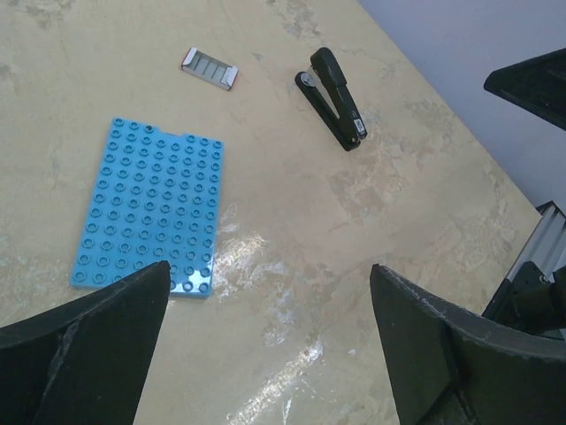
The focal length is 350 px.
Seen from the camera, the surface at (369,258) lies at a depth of 46.8 centimeters.
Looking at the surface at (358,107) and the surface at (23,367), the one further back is the surface at (358,107).
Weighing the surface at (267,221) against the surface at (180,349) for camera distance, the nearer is the surface at (180,349).
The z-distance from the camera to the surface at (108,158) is 36.2 centimeters.
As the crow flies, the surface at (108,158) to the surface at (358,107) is 40.3 centimeters.
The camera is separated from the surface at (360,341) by 41.2 centimeters.
